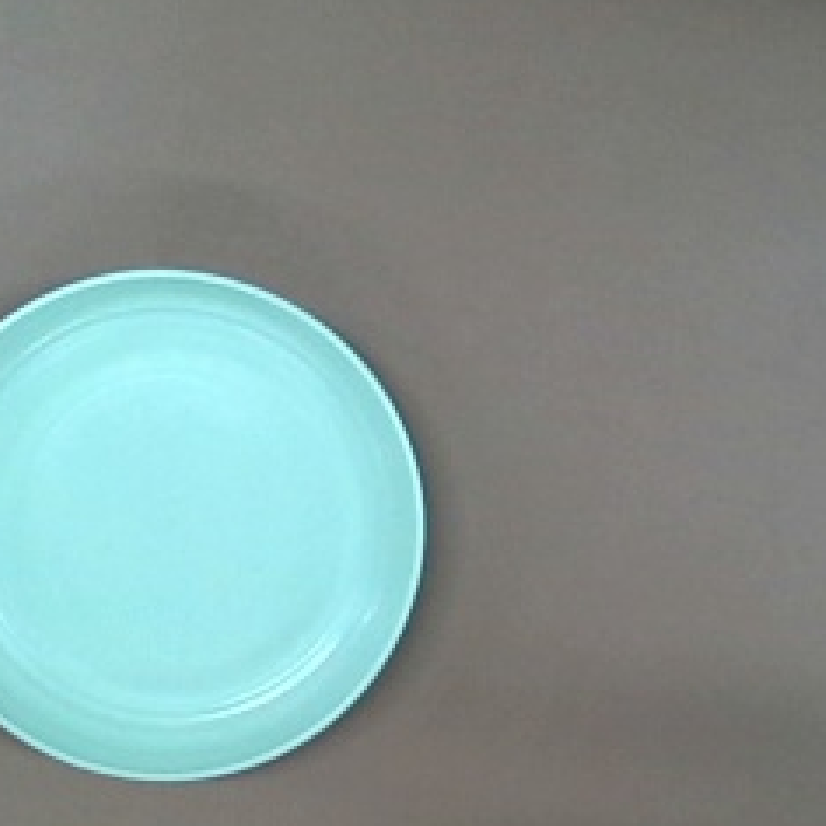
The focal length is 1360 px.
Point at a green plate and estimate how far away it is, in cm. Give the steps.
Location: (166, 523)
Edges: (162, 271), (162, 778)
Size in pixels = 778 - 271 = 507 px
Real size ~ 20.0 cm
Depth = focal length * real size / size in pixels = 1360 * 20.0 / 507 = 53.6 cm
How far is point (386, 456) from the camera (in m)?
0.532
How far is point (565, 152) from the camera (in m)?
0.540
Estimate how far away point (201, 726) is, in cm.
54.7
